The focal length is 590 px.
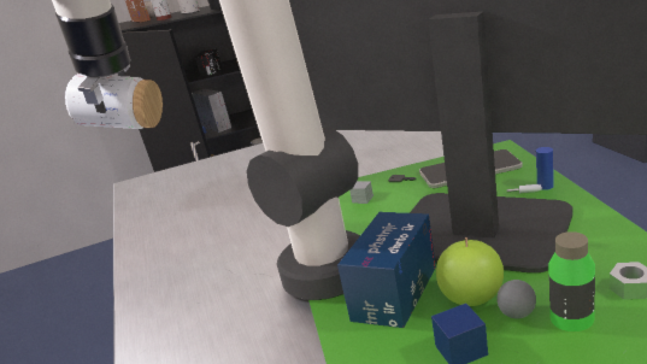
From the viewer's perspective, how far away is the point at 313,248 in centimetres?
68.4

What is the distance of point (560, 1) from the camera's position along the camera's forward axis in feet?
1.912

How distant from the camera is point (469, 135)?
0.670 meters

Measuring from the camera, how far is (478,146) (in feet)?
2.196

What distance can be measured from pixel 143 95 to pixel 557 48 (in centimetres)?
56.9

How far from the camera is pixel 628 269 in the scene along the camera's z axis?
0.587 metres

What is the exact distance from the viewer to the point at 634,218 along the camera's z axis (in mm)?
2237

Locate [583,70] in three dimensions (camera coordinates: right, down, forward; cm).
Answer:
(27.6, -11.9, 59.8)

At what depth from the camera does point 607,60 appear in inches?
22.91

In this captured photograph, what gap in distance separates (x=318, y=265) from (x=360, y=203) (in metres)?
0.228

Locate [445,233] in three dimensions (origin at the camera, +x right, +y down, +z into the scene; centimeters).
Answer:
(15.9, 6.7, 74.9)

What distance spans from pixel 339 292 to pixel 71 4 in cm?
48.8

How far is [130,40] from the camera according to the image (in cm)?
228.1

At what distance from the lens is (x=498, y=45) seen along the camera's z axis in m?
0.635

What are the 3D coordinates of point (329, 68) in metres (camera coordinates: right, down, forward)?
(0.010, -0.143, 0.758)
